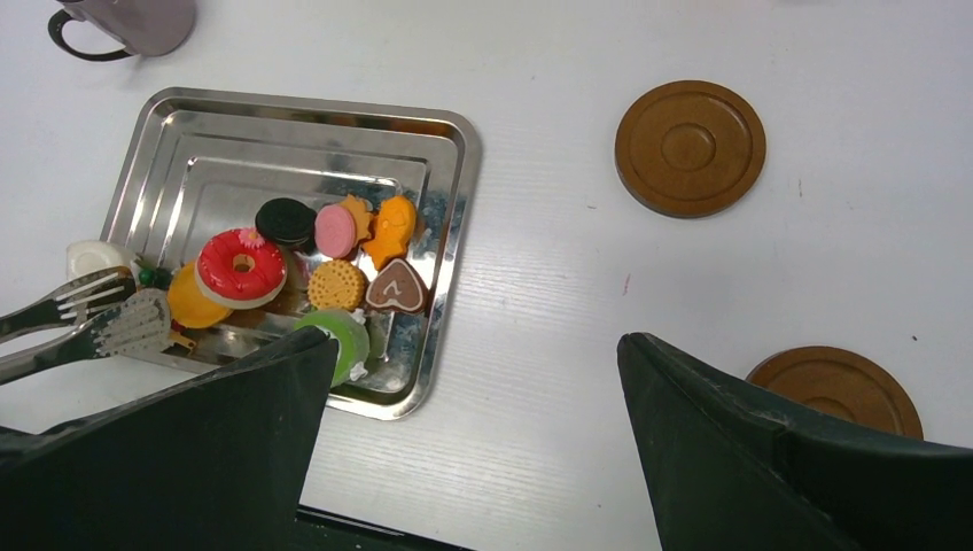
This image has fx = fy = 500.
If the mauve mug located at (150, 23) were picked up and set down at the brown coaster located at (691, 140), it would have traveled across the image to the right.
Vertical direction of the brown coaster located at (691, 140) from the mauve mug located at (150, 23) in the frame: down
